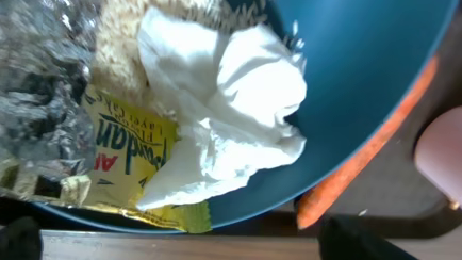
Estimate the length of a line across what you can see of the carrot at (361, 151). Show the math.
True size ≈ 12.6 cm
Opposite edges: (297, 222), (437, 69)
Size in the image = √((437 - 297)² + (222 - 69)²) = 207 px
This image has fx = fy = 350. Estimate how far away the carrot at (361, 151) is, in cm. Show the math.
Depth = focal length × true size / size in the image = 350 × 12.6 / 207 = 21.3 cm
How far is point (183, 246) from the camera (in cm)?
23.3
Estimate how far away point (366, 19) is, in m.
0.165
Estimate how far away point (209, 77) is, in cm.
16.1
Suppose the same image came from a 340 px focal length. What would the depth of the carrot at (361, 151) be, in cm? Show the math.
Depth = focal length × true size / size in the image = 340 × 12.6 / 207 = 20.7 cm
